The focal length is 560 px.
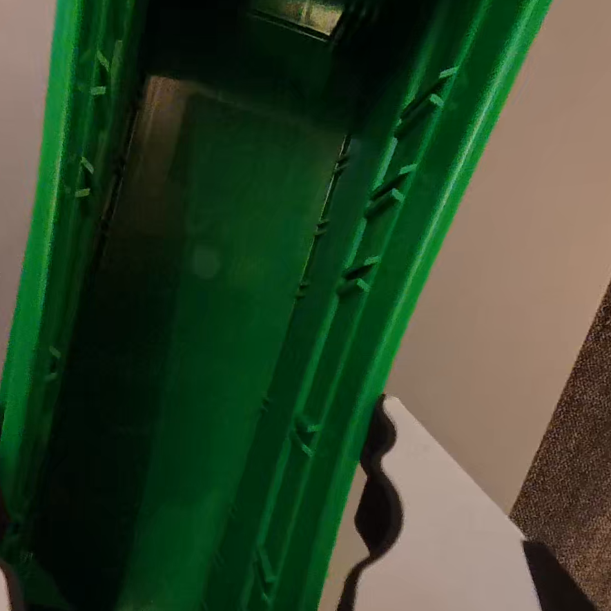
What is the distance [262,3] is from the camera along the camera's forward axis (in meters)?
0.227

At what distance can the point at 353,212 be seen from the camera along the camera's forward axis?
0.660 feet

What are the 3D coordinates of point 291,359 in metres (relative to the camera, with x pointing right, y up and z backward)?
(-0.006, -0.021, -0.205)

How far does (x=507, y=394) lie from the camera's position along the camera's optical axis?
35.1 cm

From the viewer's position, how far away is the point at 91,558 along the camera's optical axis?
0.197 m

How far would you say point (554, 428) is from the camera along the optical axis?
114.9 centimetres

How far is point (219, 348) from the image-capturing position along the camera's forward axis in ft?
0.719

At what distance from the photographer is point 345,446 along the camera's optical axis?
138 mm

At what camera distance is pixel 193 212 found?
8.59 inches

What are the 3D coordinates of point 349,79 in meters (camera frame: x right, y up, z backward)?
(0.011, 0.076, -0.238)

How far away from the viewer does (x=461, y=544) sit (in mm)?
87

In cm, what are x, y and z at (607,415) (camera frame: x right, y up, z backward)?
(55.3, -23.3, -117.9)
